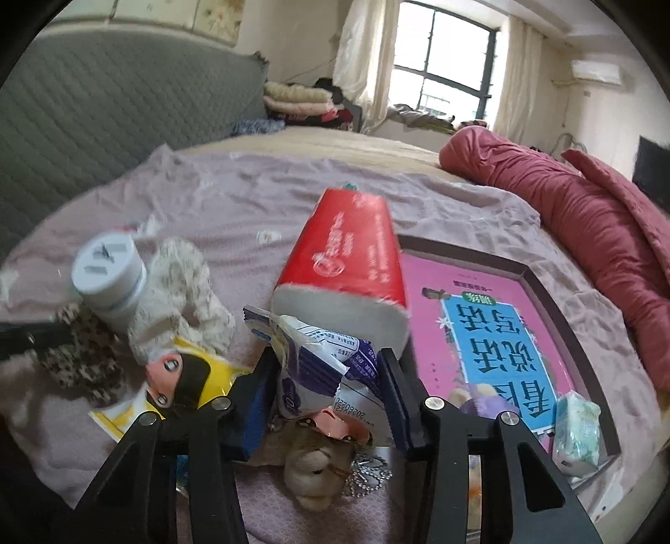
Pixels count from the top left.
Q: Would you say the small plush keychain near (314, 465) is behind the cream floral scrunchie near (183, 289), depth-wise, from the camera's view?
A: no
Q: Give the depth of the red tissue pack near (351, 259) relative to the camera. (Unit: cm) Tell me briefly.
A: About 14.7 centimetres.
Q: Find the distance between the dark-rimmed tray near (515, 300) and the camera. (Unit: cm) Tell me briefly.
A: Roughly 27.6 centimetres from the viewpoint.
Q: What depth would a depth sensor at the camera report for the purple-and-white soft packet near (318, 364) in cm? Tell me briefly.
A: Roughly 8.1 centimetres from the viewpoint.
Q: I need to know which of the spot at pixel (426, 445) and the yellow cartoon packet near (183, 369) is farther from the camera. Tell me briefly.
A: Probably the yellow cartoon packet near (183, 369).
